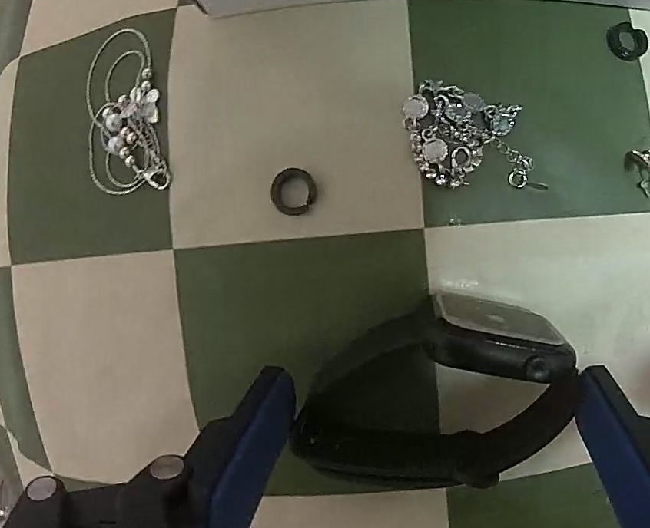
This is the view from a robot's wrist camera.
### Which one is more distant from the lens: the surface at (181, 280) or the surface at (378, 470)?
surface at (181, 280)

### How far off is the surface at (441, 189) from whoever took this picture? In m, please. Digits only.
0.127

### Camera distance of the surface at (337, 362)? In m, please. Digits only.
0.129

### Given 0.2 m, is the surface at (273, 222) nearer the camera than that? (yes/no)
yes

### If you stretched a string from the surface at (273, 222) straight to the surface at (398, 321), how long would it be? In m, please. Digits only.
0.045

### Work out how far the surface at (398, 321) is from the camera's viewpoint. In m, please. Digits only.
0.123

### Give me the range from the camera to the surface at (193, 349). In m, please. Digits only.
0.140

